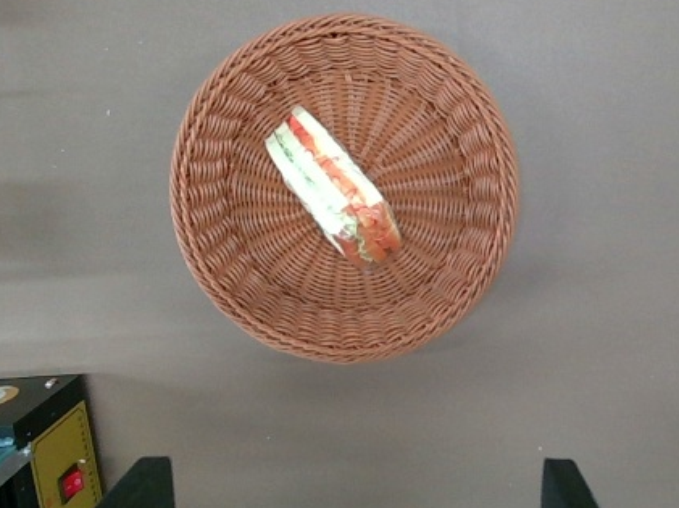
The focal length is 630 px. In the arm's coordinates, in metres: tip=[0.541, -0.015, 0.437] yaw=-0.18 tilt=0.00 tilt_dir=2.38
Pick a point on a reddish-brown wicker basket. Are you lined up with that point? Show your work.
Reddish-brown wicker basket: at (436, 260)
Spot straight below the gripper: (393, 249)
Offset right in the picture ~ 0.039 m
Offset up in the picture ~ -0.010 m
Picture right, in the arm's axes = (cos(yaw), sin(yaw)) = (cos(-0.18), sin(-0.18)) = (0.984, -0.179)
Picture up, in the arm's axes = (-sin(yaw), cos(yaw)) = (0.179, 0.984)
Move = offset right * picture right + offset up * picture up = 0.039 * (0.984, -0.179) + (-0.010) * (0.179, 0.984) = (0.037, -0.017) m
Goal = tip + move = (0.541, -0.015) + (0.037, -0.017) = (0.578, -0.032) m
Length of the move = sqrt(0.037**2 + (-0.017)**2) = 0.041 m
Lined up (within 0.02 m)? 0.041 >= 0.02, so no
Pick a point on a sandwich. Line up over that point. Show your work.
Sandwich: at (333, 186)
Spot straight below the gripper: (393, 249)
Offset right in the picture ~ -0.042 m
Offset up in the picture ~ 0.063 m
Picture right, in the arm's axes = (cos(yaw), sin(yaw)) = (cos(-0.18), sin(-0.18)) = (0.984, -0.179)
Picture up, in the arm's axes = (-sin(yaw), cos(yaw)) = (0.179, 0.984)
Move = offset right * picture right + offset up * picture up = -0.042 * (0.984, -0.179) + 0.063 * (0.179, 0.984) = (-0.030, 0.070) m
Goal = tip + move = (0.541, -0.015) + (-0.030, 0.070) = (0.511, 0.055) m
Length of the move = sqrt((-0.030)**2 + 0.070**2) = 0.076 m
Lined up before the move (within 0.02 m)? 0.076 >= 0.02, so no
